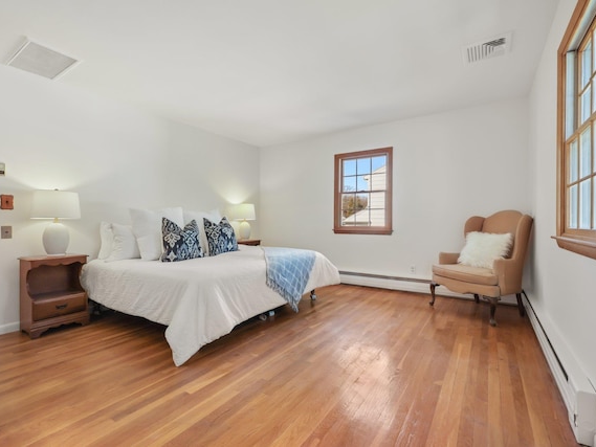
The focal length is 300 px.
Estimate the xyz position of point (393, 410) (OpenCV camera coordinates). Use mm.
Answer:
(495, 973, 1556)

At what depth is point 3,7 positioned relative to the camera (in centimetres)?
197

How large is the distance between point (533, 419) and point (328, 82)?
117 inches

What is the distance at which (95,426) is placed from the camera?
143 cm

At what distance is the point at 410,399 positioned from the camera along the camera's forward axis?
166 centimetres

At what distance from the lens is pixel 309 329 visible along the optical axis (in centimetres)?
276

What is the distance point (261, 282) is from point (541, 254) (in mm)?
2515

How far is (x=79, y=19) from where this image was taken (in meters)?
2.06

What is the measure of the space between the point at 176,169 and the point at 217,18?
2481mm

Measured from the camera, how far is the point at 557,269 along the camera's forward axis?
6.72 feet

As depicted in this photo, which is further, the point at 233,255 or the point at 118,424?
the point at 233,255

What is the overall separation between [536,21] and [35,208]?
14.0 ft

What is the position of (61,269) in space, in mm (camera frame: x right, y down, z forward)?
(-2402, 468, 3052)

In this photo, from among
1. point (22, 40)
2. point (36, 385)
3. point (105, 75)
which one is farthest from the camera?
point (105, 75)

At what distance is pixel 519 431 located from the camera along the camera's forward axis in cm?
139

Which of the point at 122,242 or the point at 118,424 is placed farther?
the point at 122,242

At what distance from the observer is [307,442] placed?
133 centimetres

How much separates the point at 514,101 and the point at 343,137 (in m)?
2.20

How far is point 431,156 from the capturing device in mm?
4000

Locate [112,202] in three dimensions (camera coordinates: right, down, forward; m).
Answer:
(-2.14, -0.24, 3.47)

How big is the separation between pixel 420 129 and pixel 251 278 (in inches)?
121

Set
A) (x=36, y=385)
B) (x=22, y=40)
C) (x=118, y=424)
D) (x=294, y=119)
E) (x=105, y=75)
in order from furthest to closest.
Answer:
(x=294, y=119) → (x=105, y=75) → (x=22, y=40) → (x=36, y=385) → (x=118, y=424)

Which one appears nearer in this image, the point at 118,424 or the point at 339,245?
the point at 118,424
